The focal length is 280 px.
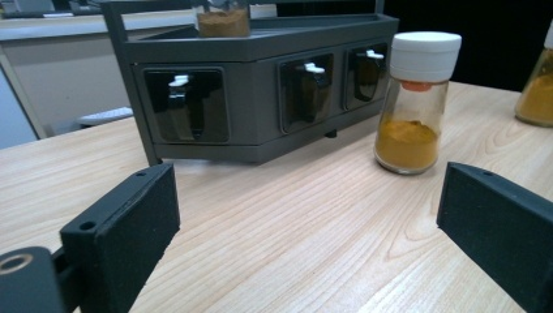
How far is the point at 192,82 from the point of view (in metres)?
0.283

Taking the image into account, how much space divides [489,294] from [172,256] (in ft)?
0.732

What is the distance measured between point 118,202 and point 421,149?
0.951ft

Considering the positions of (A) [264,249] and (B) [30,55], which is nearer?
(A) [264,249]

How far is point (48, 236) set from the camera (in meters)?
0.246

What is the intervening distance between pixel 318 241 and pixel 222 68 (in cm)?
18.6

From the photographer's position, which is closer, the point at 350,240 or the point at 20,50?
the point at 350,240

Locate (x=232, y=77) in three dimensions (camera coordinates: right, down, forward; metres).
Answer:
(-0.044, -0.079, 0.283)

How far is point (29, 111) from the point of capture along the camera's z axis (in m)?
1.227

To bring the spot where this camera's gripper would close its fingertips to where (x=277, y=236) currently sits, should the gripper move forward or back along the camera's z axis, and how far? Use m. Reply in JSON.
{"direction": "forward", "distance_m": 0.123}

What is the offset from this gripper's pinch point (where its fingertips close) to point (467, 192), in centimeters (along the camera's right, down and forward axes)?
(4.9, 0.3, -2.8)

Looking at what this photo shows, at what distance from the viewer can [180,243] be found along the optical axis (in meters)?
0.234

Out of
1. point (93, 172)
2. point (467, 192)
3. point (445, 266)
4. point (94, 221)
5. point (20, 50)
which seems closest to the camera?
point (94, 221)

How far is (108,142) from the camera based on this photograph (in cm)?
42.2

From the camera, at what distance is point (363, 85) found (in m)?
0.387

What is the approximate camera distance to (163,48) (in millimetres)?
276

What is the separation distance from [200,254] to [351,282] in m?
0.115

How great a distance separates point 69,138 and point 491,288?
21.42 inches

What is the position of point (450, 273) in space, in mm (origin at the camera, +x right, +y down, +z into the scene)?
(122, 82, 198)

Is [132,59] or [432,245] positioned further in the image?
[132,59]

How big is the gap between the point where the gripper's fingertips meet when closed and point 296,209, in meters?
0.160

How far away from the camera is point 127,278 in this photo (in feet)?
0.222

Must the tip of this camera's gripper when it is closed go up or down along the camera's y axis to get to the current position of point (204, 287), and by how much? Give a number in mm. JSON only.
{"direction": "down", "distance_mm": 83}

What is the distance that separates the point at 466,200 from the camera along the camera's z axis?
0.086m

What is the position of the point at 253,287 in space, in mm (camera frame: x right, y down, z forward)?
(-16, 90, 194)

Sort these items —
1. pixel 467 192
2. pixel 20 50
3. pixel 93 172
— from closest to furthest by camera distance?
pixel 467 192, pixel 93 172, pixel 20 50

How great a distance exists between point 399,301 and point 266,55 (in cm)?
23.7
